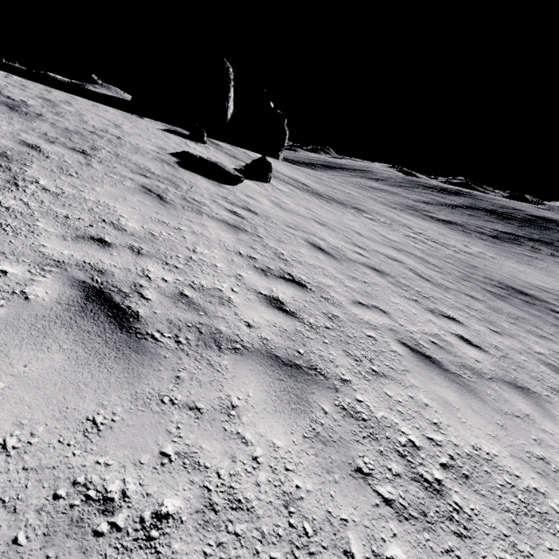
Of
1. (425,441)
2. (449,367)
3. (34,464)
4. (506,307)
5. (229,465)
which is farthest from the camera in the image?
(506,307)

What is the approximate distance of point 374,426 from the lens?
8.18ft

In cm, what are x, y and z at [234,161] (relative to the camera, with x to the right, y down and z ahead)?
(-306, -804, 1898)

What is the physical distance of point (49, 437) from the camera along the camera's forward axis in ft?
4.88

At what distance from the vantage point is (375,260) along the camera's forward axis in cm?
887

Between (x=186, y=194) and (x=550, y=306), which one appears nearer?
(x=186, y=194)

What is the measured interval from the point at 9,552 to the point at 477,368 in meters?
5.51

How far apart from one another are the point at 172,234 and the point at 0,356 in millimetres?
2944

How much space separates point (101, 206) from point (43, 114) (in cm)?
695

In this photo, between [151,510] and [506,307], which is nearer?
[151,510]

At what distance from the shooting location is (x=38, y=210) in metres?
3.51

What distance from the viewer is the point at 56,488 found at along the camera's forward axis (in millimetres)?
1321

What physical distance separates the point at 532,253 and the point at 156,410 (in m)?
35.2

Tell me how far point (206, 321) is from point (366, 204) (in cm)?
2694

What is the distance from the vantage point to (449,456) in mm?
2537

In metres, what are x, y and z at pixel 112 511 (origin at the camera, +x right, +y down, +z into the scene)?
(-0.80, 1.10, 1.33)

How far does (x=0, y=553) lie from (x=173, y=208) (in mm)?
5243

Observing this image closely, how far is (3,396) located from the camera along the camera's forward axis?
1570 mm

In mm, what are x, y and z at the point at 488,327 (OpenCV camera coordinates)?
(5160, 1196, 6895)

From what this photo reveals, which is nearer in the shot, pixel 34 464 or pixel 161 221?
pixel 34 464

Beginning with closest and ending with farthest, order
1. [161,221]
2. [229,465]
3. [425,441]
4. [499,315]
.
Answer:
[229,465] < [425,441] < [161,221] < [499,315]

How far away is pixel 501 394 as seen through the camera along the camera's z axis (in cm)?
405

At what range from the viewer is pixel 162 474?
1540 mm
